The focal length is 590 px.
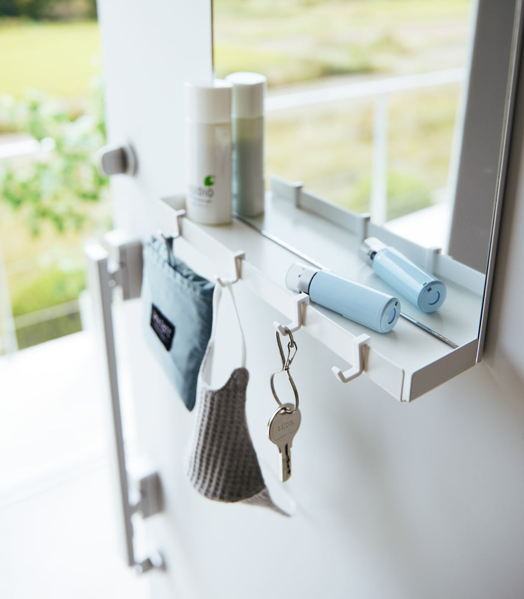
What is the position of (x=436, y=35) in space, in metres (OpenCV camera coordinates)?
(0.13, -0.20, 0.44)

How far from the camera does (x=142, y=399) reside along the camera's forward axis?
3.62 feet

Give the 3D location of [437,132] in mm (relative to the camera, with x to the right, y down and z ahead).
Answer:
(138, -131, 468)

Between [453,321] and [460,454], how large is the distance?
12 centimetres

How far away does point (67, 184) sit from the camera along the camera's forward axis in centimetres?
218

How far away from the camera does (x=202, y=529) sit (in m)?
0.97

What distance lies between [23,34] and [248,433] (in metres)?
2.66

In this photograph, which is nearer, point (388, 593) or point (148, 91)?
point (388, 593)

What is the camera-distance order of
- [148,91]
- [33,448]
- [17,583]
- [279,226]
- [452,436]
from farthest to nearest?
[33,448] → [17,583] → [148,91] → [279,226] → [452,436]

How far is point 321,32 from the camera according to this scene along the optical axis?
0.56m

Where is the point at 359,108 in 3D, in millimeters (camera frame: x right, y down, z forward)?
(87, -171, 531)

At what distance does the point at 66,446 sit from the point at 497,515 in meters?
1.50

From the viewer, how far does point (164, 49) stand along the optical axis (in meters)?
0.72

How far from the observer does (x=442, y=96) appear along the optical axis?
45 centimetres

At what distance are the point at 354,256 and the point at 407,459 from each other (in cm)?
19

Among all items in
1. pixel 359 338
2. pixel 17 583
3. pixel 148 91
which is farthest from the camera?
pixel 17 583

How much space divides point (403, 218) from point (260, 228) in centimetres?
16

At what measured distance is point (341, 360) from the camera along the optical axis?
1.92 ft

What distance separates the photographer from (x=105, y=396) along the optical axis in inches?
36.8

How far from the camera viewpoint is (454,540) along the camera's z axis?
531 millimetres

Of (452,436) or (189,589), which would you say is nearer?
(452,436)

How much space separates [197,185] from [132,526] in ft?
2.30

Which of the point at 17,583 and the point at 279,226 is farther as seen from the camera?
the point at 17,583
